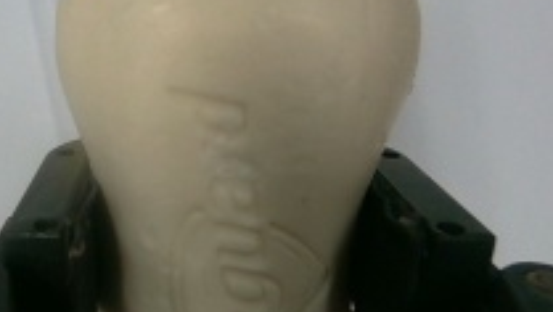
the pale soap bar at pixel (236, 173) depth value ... 64 mm
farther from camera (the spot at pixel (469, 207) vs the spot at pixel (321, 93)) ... The spot at pixel (469, 207)
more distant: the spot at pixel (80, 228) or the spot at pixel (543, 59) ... The spot at pixel (543, 59)
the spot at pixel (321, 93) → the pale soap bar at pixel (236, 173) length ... 12 mm
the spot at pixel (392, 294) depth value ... 76 mm
